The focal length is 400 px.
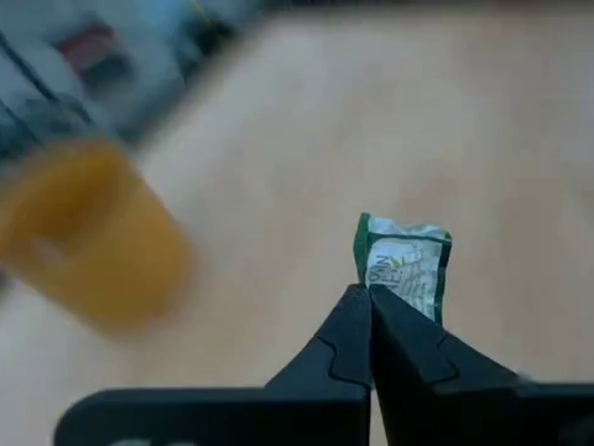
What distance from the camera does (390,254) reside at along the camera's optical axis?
12.0 centimetres

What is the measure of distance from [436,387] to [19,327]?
0.374 meters

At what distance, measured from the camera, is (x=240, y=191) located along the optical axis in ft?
1.200

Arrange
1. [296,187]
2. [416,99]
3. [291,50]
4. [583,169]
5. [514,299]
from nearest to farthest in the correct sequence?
[514,299], [583,169], [296,187], [416,99], [291,50]

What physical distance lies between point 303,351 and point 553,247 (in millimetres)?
239

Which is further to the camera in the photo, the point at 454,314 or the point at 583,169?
the point at 583,169

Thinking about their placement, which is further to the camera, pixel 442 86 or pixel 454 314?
pixel 442 86

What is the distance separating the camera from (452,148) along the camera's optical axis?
32.5 centimetres

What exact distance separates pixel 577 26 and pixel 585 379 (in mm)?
366

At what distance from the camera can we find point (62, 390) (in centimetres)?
28.3

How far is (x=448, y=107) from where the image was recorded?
36.0cm

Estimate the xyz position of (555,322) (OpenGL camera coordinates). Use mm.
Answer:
(146, -56, -214)

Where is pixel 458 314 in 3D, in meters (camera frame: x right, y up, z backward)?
(0.098, -0.055, -0.235)

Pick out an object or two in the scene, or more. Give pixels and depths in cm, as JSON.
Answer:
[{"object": "carried sachet", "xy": [404, 265], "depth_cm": 11.8}]

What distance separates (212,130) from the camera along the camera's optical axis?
1.459 feet

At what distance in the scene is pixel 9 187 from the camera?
0.960ft

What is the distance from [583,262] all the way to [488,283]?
5.9 cm

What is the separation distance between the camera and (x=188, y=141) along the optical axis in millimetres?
444
